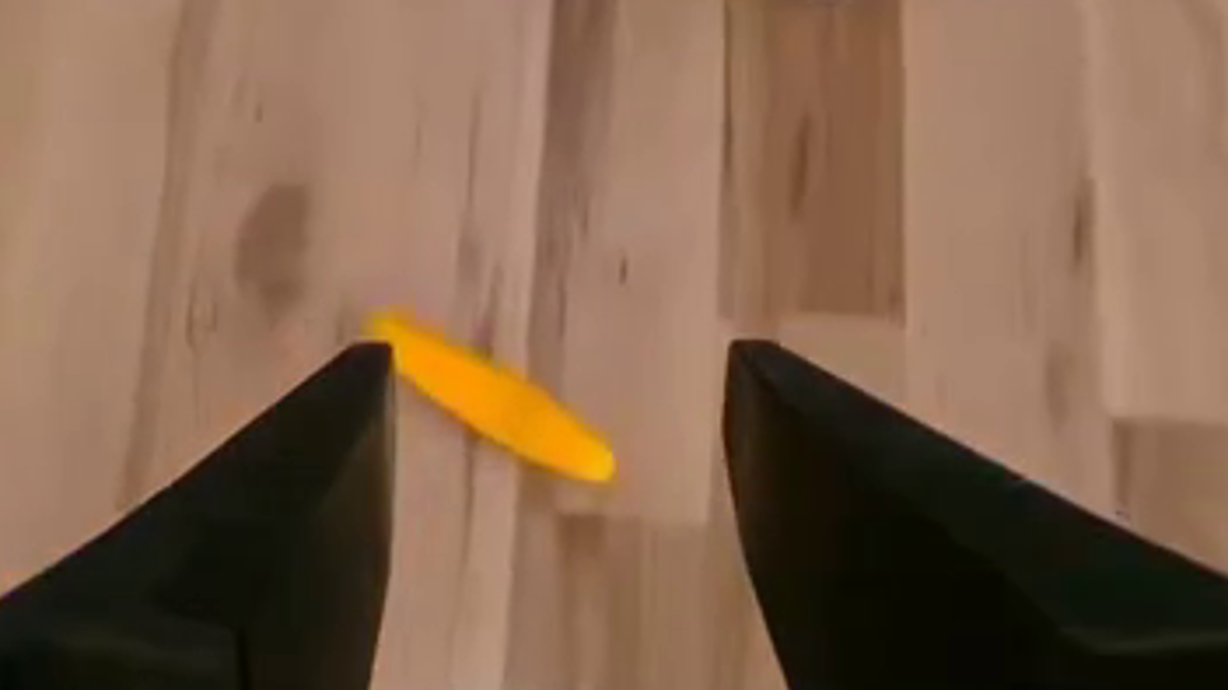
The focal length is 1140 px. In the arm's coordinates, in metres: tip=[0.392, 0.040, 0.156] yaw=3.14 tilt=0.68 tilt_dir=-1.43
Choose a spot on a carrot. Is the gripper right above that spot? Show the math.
Carrot: at (498, 408)
Spot straight below the gripper: (592, 484)
Offset right in the image ≈ -0.021 m
Offset up in the image ≈ 0.017 m
Image right, in the arm's axes = (cos(yaw), sin(yaw)) = (cos(3.14), sin(3.14)) = (-1.000, 0.002)
Image up, in the arm's axes = (-sin(yaw), cos(yaw)) = (-0.002, -1.000)
Move = offset right · image right + offset up · image up = -0.021 · (-1.000, 0.002) + 0.017 · (-0.002, -1.000) = (0.021, -0.017) m
Target = tip + move = (0.392, 0.040) + (0.021, -0.017) = (0.413, 0.023) m
Length of the move = √(0.021² + (-0.017)²) = 0.027 m
Lined up (within 0.02 m)? 0.027 ≥ 0.02, so no
